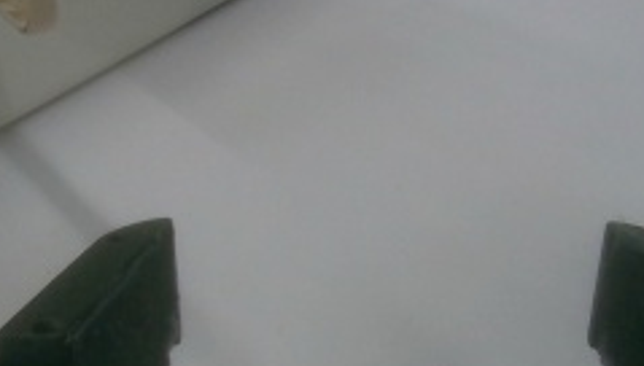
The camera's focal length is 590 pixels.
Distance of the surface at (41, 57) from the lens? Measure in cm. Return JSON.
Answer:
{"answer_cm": 33.3}
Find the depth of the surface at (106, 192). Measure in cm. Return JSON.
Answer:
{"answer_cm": 29.2}
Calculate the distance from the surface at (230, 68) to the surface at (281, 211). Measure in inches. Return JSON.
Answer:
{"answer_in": 4.7}
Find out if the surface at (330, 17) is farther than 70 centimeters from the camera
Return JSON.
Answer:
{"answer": false}
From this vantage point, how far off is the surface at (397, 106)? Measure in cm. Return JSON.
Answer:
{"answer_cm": 30.2}
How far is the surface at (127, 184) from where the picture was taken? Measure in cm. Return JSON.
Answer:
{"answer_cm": 29.3}
